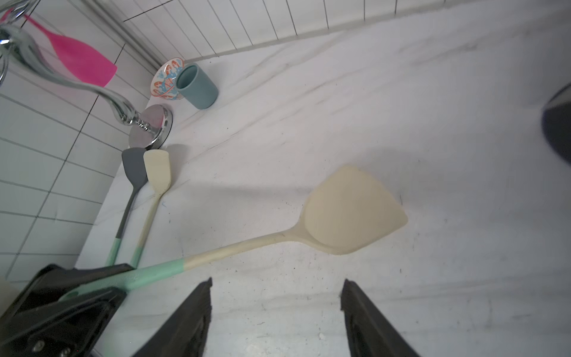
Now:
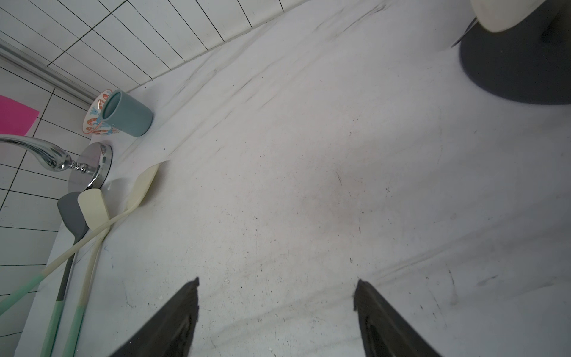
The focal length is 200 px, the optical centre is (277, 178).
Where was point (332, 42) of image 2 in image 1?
[414, 69]
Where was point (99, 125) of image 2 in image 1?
[168, 91]
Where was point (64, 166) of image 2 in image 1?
[132, 122]
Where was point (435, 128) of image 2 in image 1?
[502, 178]
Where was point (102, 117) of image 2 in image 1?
[176, 85]
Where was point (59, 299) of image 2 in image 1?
[118, 237]
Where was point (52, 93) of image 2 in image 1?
[122, 48]
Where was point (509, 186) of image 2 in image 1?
[562, 246]
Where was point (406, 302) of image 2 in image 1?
[445, 316]
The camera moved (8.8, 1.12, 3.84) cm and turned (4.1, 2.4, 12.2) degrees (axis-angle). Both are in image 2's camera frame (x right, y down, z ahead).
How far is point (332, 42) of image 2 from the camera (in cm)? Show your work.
Same point in image 1: (414, 69)
Lens distortion: small, but non-square pixels can throw off triangulation
Depth ≈ 31.1 cm
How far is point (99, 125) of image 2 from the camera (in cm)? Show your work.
Same point in image 1: (168, 91)
Lens distortion: small, but non-square pixels can throw off triangulation
Depth ≈ 46.9 cm
